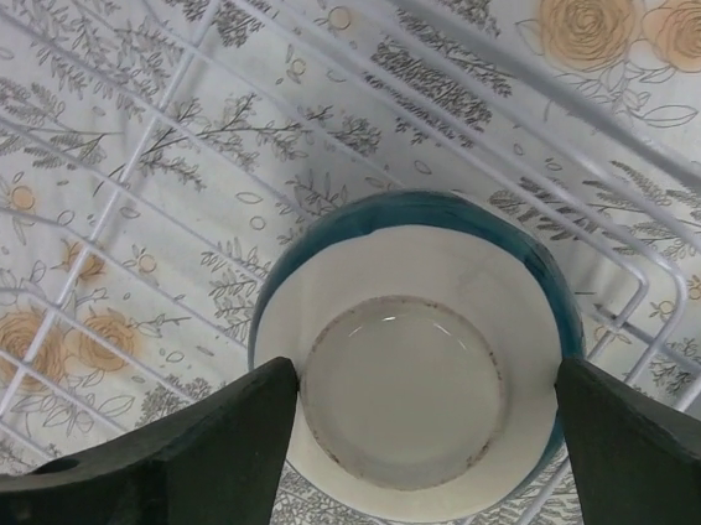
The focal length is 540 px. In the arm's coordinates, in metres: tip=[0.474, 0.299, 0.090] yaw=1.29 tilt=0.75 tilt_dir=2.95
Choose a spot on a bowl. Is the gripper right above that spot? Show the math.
Bowl: pixel (417, 312)
Going straight down, the gripper lands at: (425, 369)
Gap right in the picture ~ 0.000 m
Gap up in the picture ~ 0.018 m
Picture right, in the arm's axes = (cos(yaw), sin(yaw)) = (cos(1.29), sin(1.29)) = (0.277, 0.961)
Picture up, in the arm's axes = (-sin(yaw), cos(yaw)) = (-0.961, 0.277)
Move = gap right * picture right + gap up * picture up = 0.000 * (0.277, 0.961) + 0.018 * (-0.961, 0.277) = (-0.017, 0.005) m
Goal = tip + move = (0.474, 0.299) + (-0.017, 0.005) = (0.457, 0.304) m
Length of the move = sqrt((-0.017)**2 + 0.005**2) = 0.018 m
Lined up (within 0.02 m)? 0.018 < 0.02, so yes
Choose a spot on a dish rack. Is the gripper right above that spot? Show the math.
Dish rack: pixel (479, 149)
Going straight down, the gripper lands at: (425, 369)
Gap right in the picture ~ 0.015 m
Gap up in the picture ~ 0.072 m
Picture right, in the arm's axes = (cos(yaw), sin(yaw)) = (cos(1.29), sin(1.29)) = (0.277, 0.961)
Picture up, in the arm's axes = (-sin(yaw), cos(yaw)) = (-0.961, 0.277)
Move = gap right * picture right + gap up * picture up = 0.015 * (0.277, 0.961) + 0.072 * (-0.961, 0.277) = (-0.065, 0.034) m
Goal = tip + move = (0.474, 0.299) + (-0.065, 0.034) = (0.409, 0.333) m
Length of the move = sqrt((-0.065)**2 + 0.034**2) = 0.073 m
Lined up (within 0.02 m)? 0.073 >= 0.02, so no
